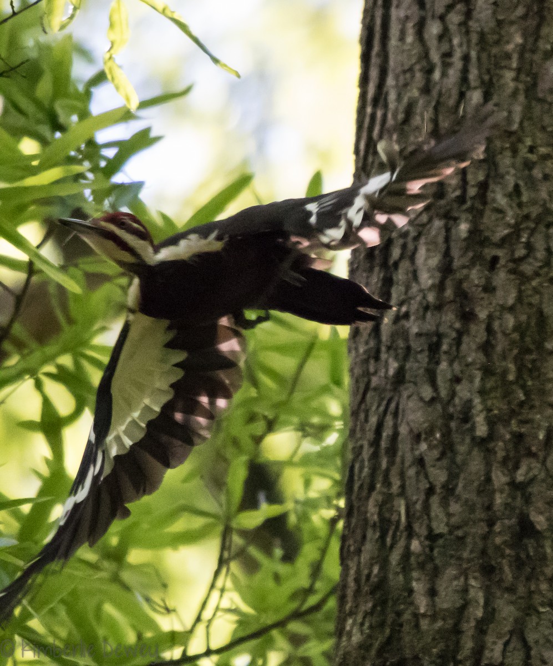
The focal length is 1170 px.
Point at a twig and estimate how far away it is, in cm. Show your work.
Pixel: (213, 579)
Edge pixels: (181, 658), (230, 527)
Apparent size = √((230 − 181)² + (658 − 527)²) = 140 px
True size ≈ 17.5 cm
Distance from the camera = focal length × true size ÷ apparent size = 1170 × 17.5 ÷ 140 = 146.2 cm
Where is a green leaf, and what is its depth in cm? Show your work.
Pixel: (81, 135)
Edge pixels: (39, 162), (126, 107)
Apparent size = √((126 − 39)² + (162 − 107)²) = 103 px
True size ≈ 11.3 cm
Distance from the camera = focal length × true size ÷ apparent size = 1170 × 11.3 ÷ 103 = 128.4 cm
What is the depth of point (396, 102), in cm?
135.2
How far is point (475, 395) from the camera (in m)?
1.23
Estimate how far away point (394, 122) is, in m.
1.35
